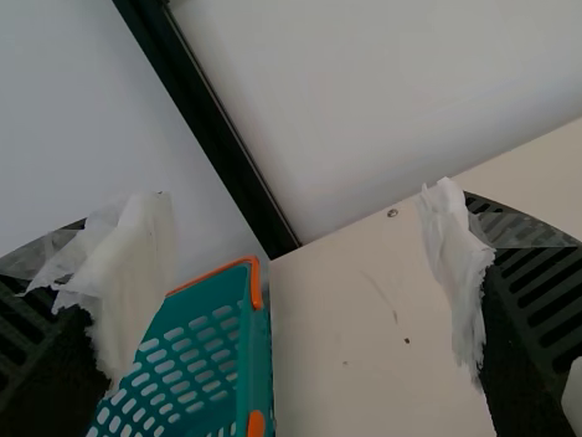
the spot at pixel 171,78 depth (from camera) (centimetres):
53.0
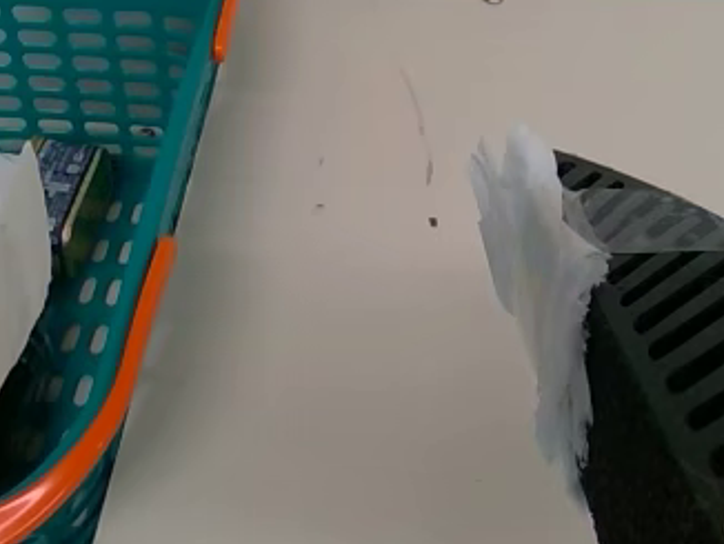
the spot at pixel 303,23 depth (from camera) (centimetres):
54.9
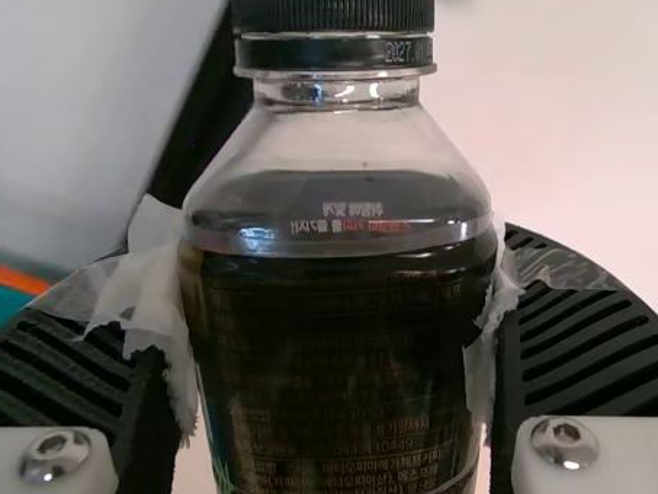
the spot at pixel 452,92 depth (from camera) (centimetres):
40.5
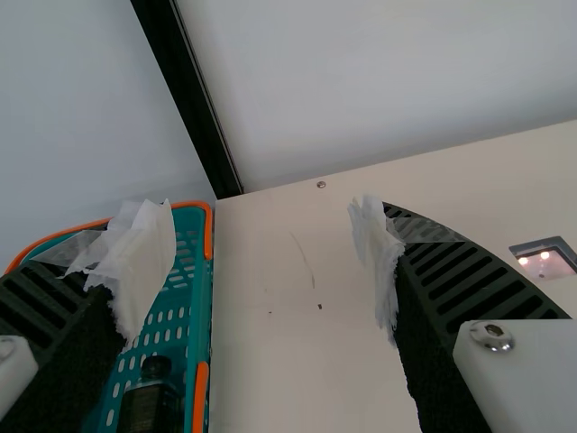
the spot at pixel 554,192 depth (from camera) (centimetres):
46.6
